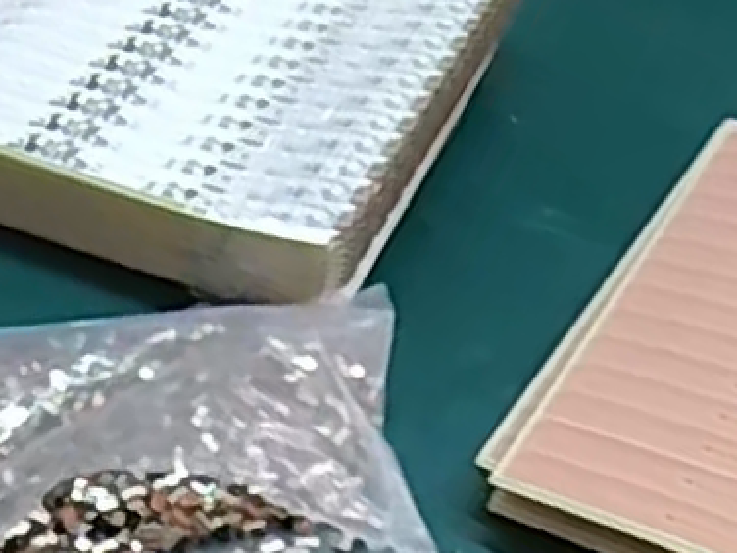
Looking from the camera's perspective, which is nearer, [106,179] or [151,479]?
[151,479]

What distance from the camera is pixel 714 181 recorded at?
23.62 inches

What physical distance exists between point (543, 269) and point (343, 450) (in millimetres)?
146

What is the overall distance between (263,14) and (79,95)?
0.11 meters

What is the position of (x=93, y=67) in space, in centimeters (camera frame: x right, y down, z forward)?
(-12.8, -9.7, 59.2)

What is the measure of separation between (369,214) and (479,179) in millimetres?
113

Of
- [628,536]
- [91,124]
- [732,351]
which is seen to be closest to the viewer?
[628,536]

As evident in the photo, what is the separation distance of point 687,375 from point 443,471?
9.6 cm

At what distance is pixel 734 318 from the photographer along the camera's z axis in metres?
0.53

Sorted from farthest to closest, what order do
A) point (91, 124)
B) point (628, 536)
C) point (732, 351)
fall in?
point (91, 124) > point (732, 351) > point (628, 536)

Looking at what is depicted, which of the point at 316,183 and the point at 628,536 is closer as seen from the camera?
the point at 628,536

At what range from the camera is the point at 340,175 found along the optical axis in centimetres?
53.6

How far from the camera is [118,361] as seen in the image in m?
0.50

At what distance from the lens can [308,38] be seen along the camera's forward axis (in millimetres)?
621

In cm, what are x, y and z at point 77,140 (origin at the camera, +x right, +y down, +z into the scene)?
(-12.6, -5.9, 55.3)

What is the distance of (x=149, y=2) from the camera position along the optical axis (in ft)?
2.09

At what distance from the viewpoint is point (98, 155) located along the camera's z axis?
0.55 metres

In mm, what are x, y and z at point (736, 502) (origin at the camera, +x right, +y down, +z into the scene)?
(119, 74, 454)

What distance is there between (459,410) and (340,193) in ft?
0.32

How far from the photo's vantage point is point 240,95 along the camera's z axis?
58.4cm

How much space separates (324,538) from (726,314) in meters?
0.18

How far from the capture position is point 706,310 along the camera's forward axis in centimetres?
53.0

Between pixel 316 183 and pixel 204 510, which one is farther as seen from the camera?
pixel 316 183
